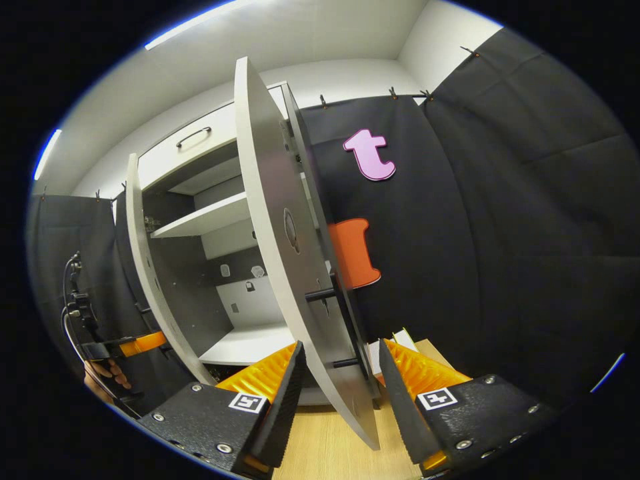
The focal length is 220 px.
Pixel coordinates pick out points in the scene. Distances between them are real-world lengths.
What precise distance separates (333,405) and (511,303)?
90.6 cm

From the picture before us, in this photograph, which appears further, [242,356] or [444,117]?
[444,117]

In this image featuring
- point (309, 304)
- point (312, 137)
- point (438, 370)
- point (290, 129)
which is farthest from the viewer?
point (312, 137)

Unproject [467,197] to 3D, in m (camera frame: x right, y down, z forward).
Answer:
(0.655, -0.223, 0.774)

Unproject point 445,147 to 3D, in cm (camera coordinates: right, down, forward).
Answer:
(59.2, -51.8, 80.8)

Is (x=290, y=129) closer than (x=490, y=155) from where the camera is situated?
Yes

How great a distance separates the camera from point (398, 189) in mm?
828

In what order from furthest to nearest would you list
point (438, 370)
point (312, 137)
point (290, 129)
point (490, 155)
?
point (312, 137), point (490, 155), point (290, 129), point (438, 370)

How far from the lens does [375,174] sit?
0.839 m

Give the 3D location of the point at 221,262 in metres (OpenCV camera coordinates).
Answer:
(-0.392, 0.097, 0.775)

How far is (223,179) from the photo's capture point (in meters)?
0.697

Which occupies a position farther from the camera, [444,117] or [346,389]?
[444,117]

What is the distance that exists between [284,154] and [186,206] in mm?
621

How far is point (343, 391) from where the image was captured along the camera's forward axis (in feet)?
0.625

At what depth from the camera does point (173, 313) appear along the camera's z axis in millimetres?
499

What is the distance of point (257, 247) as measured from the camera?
756 mm

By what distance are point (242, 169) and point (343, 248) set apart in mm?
703

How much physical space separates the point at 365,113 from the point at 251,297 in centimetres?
106.2

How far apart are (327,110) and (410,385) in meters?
1.132

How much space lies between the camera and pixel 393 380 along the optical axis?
8.5cm

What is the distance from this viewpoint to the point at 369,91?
2.945 feet

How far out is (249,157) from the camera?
16.4 centimetres

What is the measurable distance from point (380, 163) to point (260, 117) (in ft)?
2.445
